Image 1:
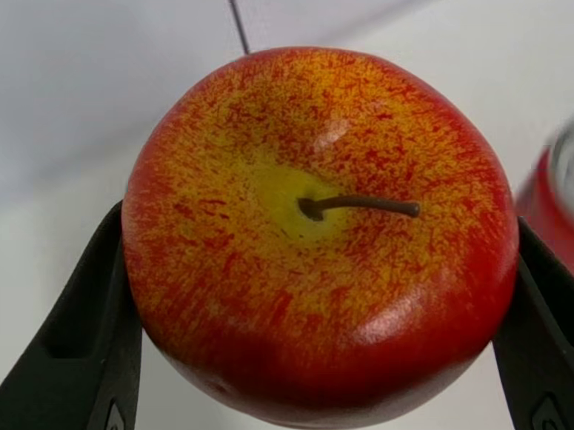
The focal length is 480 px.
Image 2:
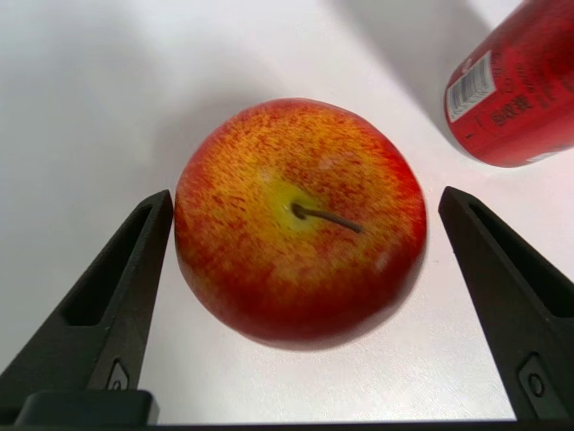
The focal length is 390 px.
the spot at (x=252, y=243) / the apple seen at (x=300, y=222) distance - 15 millimetres
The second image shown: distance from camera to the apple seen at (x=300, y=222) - 107 millimetres
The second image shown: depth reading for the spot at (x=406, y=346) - 175 millimetres
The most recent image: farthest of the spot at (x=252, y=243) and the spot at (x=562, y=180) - The spot at (x=562, y=180)
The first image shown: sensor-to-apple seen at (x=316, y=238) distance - 79 millimetres
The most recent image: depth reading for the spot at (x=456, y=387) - 173 millimetres
